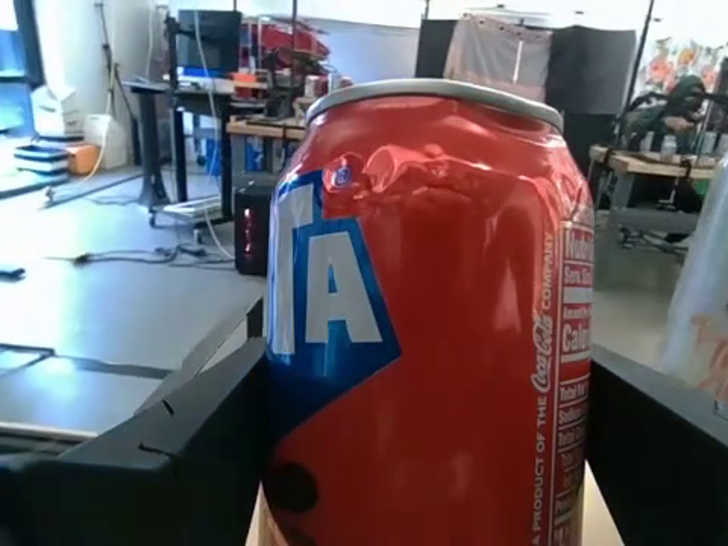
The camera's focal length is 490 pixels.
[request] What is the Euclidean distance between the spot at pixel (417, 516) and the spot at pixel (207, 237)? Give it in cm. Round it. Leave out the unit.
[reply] 362
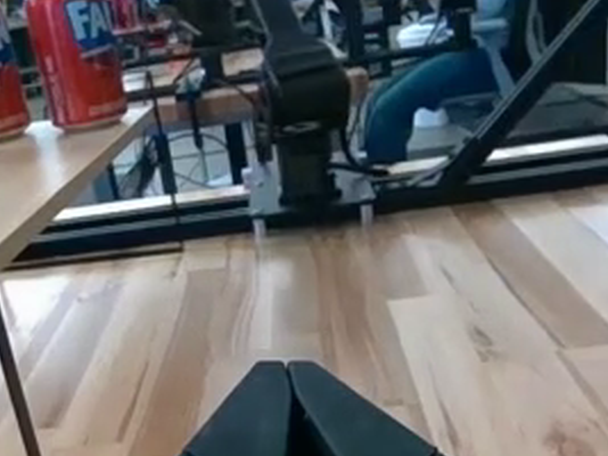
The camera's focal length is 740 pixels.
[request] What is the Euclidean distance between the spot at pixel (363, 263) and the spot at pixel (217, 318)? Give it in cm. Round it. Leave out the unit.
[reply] 15
